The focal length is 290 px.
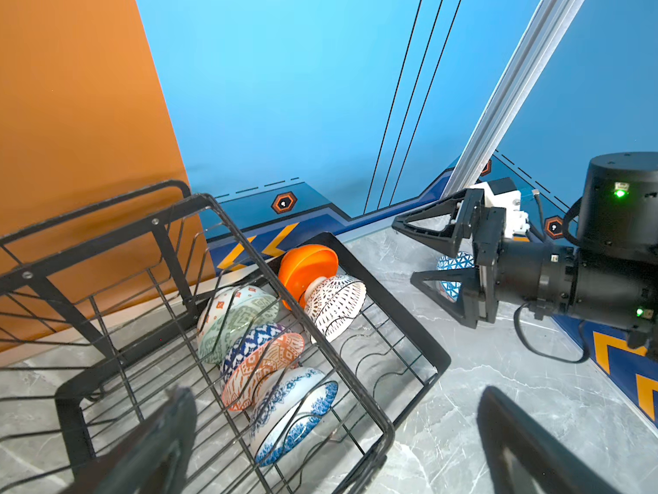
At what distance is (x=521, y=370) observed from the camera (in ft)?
1.607

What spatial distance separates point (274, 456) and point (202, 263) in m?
0.292

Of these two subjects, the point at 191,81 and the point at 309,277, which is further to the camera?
the point at 309,277

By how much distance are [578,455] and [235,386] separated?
1.645 ft

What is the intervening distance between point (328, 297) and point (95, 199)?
30.1cm

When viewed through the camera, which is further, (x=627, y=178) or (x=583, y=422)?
(x=583, y=422)

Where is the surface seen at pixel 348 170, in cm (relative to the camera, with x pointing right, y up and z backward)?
(3.6, 13.0, -52.4)

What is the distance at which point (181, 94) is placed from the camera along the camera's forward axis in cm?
31.6

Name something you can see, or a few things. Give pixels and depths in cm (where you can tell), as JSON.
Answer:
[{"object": "orange bowl", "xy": [309, 266], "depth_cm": 45.7}, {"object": "lattice bowl", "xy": [338, 305]}]

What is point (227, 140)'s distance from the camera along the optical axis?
14.81 inches

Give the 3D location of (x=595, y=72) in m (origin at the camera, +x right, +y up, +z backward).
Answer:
(0.429, 0.262, -0.444)

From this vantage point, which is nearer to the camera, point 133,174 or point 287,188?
point 133,174

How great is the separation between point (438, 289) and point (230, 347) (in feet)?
0.878

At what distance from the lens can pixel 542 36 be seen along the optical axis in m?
0.473

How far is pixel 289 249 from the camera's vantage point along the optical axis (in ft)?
1.977

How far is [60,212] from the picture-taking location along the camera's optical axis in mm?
345

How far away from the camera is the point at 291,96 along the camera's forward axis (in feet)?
1.233

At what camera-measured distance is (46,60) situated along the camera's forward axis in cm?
25.1
